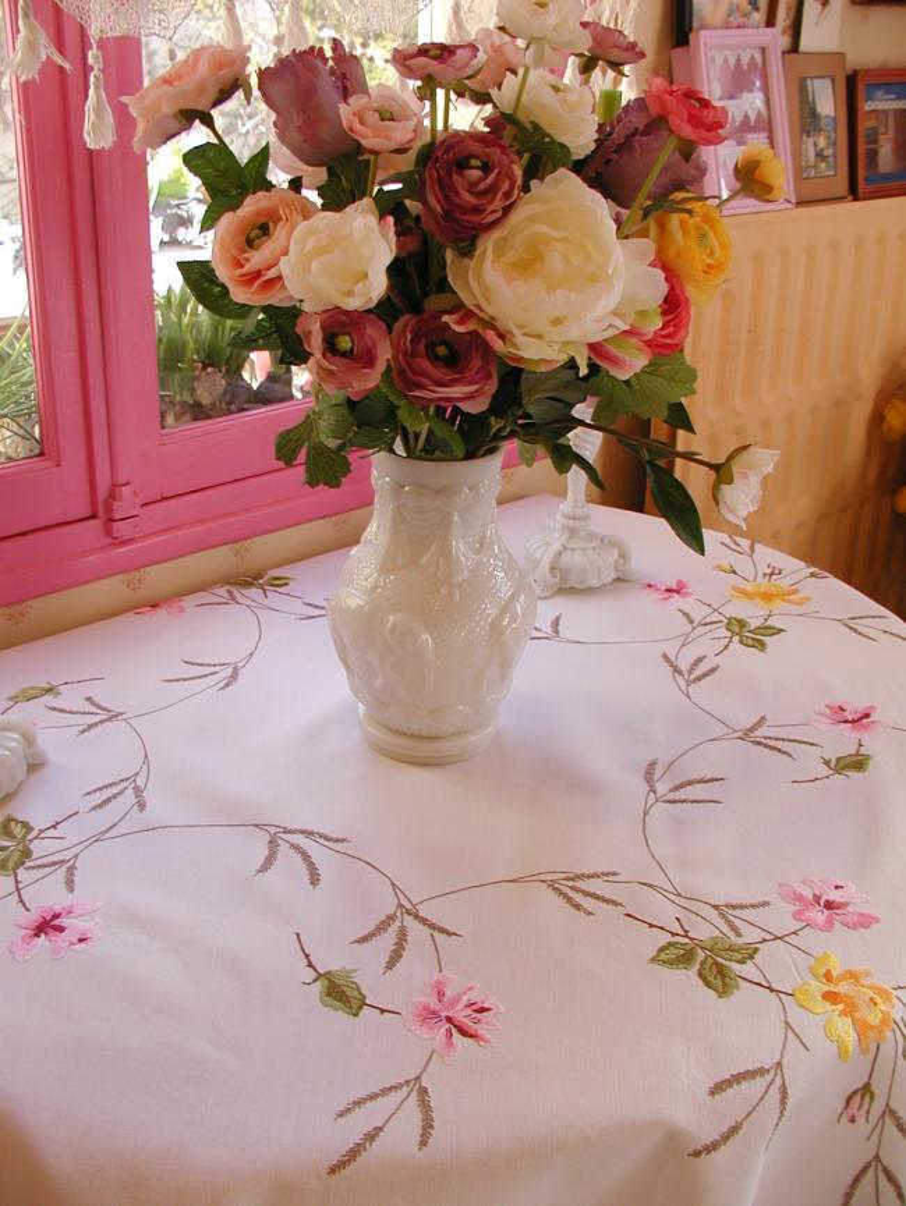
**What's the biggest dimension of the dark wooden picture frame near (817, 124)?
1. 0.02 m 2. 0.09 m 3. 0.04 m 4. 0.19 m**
4

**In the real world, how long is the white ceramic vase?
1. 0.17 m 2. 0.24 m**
2

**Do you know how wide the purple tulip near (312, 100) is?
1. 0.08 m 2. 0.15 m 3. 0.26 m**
1

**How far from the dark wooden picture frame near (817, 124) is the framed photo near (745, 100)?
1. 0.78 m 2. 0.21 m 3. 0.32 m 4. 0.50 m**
2

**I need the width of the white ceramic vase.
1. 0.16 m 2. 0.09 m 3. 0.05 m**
1

